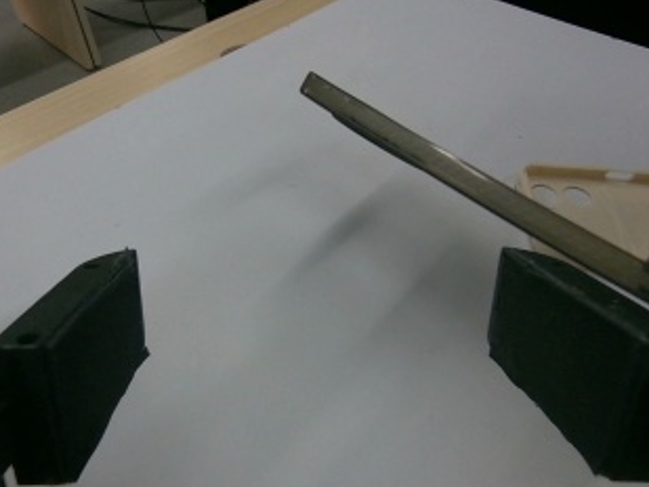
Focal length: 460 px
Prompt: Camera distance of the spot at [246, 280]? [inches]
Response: It's roughly 10.4 inches from the lens.

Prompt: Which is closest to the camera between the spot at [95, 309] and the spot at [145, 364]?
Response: The spot at [95, 309] is closer.

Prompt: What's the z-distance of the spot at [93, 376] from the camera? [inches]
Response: Roughly 2.9 inches from the viewpoint.

